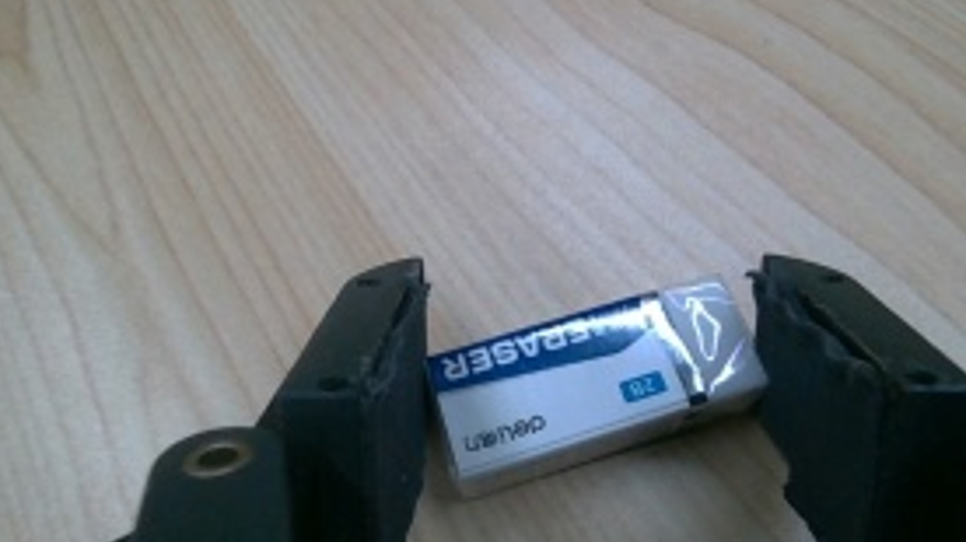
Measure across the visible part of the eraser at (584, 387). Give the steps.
Physical size ≈ 3.7 cm
Edges: (443, 429), (752, 339)
Apparent size = sqrt((752 - 443)^2 + (429 - 339)^2) = 322 px
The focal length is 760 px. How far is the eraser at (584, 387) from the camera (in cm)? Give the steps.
Depth = focal length * physical size / apparent size = 760 * 3.7 / 322 = 8.7 cm
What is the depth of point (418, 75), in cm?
14.2
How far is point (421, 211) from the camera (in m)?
0.13
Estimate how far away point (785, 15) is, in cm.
15.0
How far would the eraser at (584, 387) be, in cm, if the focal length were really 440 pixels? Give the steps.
Depth = focal length * physical size / apparent size = 440 * 3.7 / 322 = 5.1 cm
